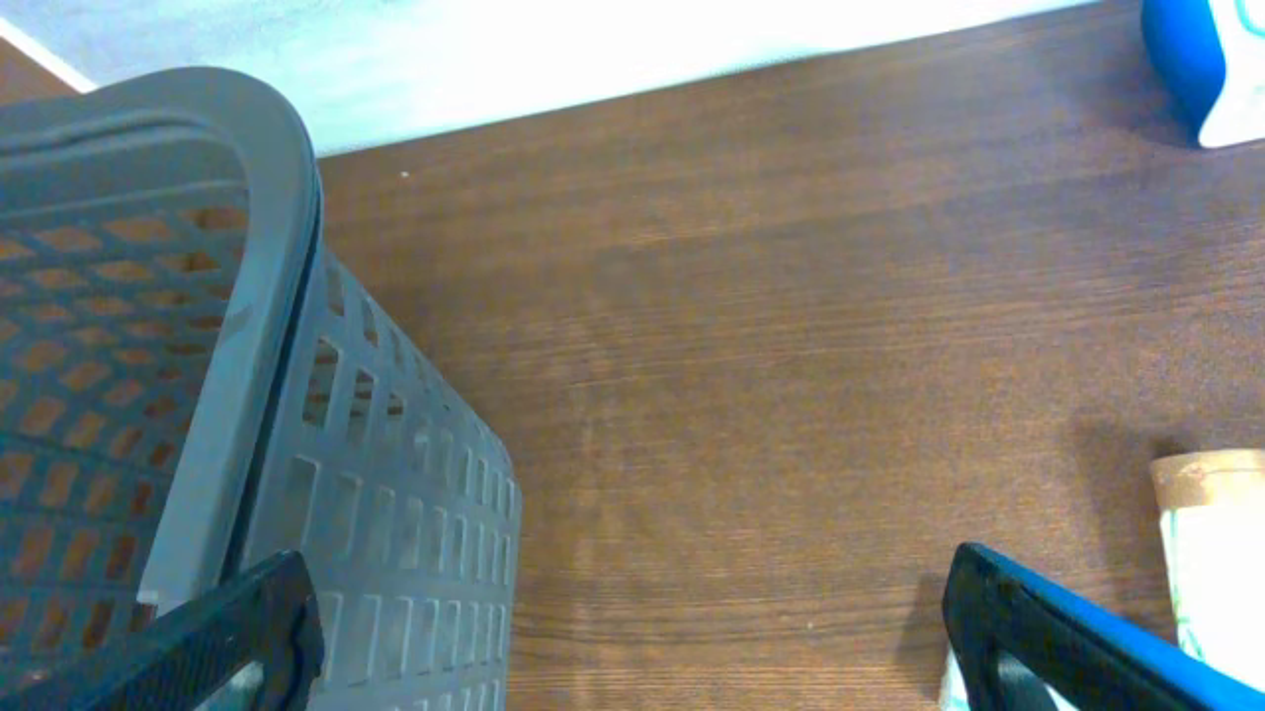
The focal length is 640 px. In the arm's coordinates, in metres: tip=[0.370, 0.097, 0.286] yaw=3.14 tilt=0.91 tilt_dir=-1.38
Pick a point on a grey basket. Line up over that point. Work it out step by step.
Grey basket: at (234, 423)
Going straight down, the gripper lands at: (760, 631)
Gap right in the picture ≈ -0.094 m
Gap up in the picture ≈ 0.036 m
Picture right, in the arm's axes = (cos(yaw), sin(yaw)) = (cos(3.14), sin(3.14)) = (-1.000, 0.002)
Picture up, in the arm's axes = (-sin(yaw), cos(yaw)) = (-0.002, -1.000)
Move = gap right × picture right + gap up × picture up = -0.094 × (-1.000, 0.002) + 0.036 × (-0.002, -1.000) = (0.094, -0.036) m
New position = tip + move = (0.370, 0.097) + (0.094, -0.036) = (0.464, 0.061) m
Length of the move = √(0.094² + (-0.036)²) = 0.101 m
Lined up before moving (within 0.02 m)? 0.101 ≥ 0.02, so no
